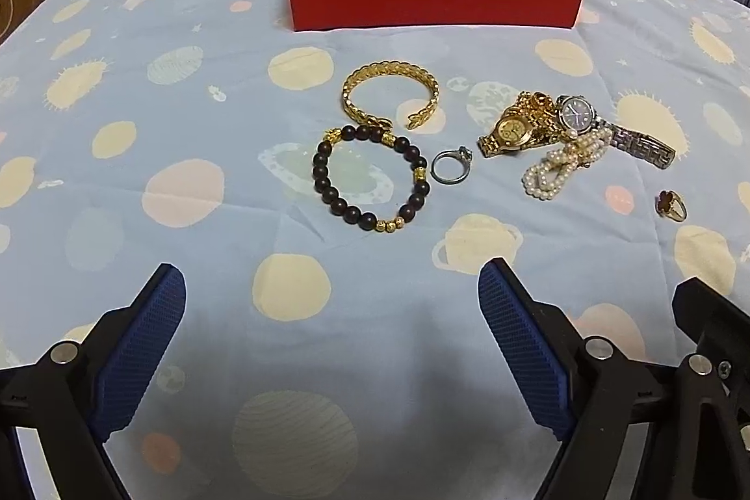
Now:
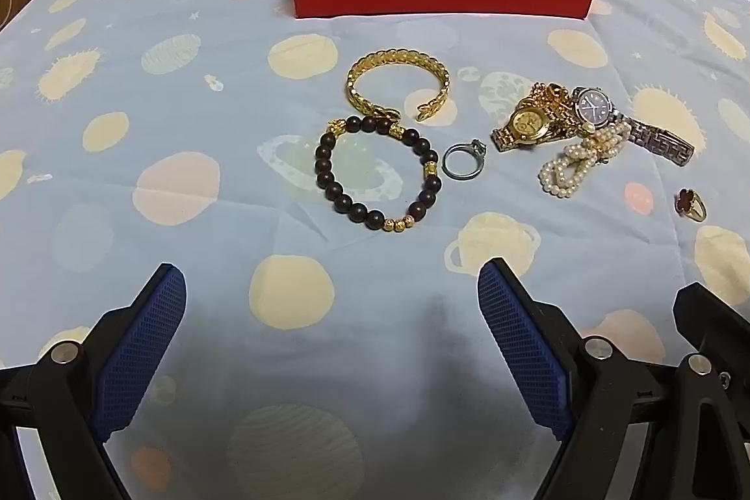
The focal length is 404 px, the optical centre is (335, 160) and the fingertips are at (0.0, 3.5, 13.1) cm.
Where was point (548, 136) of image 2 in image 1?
[532, 142]
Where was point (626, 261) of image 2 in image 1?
[607, 258]
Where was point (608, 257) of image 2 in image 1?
[589, 255]
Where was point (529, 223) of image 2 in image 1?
[512, 224]
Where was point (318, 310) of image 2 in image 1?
[316, 304]
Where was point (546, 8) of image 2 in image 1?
[533, 19]
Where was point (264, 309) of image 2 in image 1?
[266, 304]
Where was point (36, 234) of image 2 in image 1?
[48, 236]
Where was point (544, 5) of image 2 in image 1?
[531, 16]
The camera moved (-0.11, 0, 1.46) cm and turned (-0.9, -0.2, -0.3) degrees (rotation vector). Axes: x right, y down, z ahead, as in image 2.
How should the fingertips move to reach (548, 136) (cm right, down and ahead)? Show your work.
Same point in image 1: (532, 142)
Lens distortion: too large to triangulate
Estimated depth ≈ 19.5 cm
Right of the camera ≈ 11.5 cm
Down from the camera ≈ -1.3 cm
Offset = (right, down, depth) − fingertips = (11.5, -1.3, 19.5) − (0.0, 3.5, 13.1) = (11.5, -4.8, 6.4) cm
Would closing now pinch that exact spot? no
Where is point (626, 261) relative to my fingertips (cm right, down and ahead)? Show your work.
Same point in image 1: (607, 258)
Lens distortion: too large to triangulate
Estimated depth ≈ 14.8 cm
Right of the camera ≈ 13.6 cm
Down from the camera ≈ 4.7 cm
Offset = (right, down, depth) − fingertips = (13.6, 4.7, 14.8) − (0.0, 3.5, 13.1) = (13.6, 1.2, 1.7) cm
Would closing now pinch that exact spot? no
